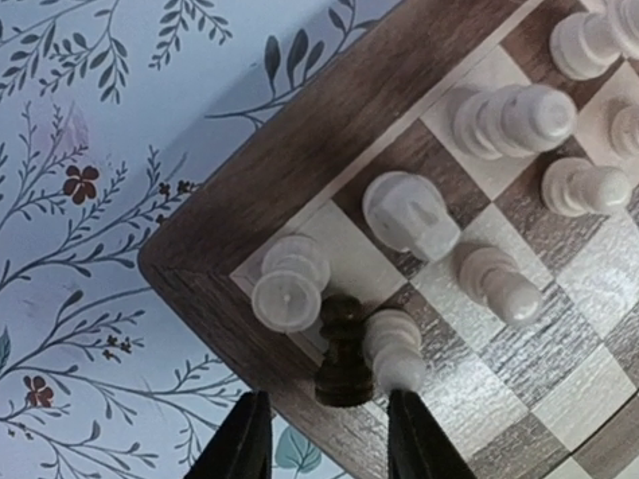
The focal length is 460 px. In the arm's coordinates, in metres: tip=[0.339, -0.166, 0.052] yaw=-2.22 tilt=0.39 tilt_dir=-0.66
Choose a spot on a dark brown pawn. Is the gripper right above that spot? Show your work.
Dark brown pawn: at (342, 380)
Going straight down, the gripper lands at: (329, 391)
Offset right in the image ≈ 0.003 m
Offset up in the image ≈ 0.003 m
Image right, in the arm's axes = (cos(yaw), sin(yaw)) = (cos(-2.22), sin(-2.22)) = (-0.605, -0.797)
Image up, in the arm's axes = (-sin(yaw), cos(yaw)) = (0.797, -0.605)
Move = offset right × image right + offset up × image up = 0.003 × (-0.605, -0.797) + 0.003 × (0.797, -0.605) = (0.001, -0.004) m
Goal = tip + move = (0.339, -0.166) + (0.001, -0.004) = (0.340, -0.170) m
Length of the move = √(0.001² + (-0.004)²) = 0.004 m
Lined up (within 0.02 m)? 0.004 < 0.02, so yes
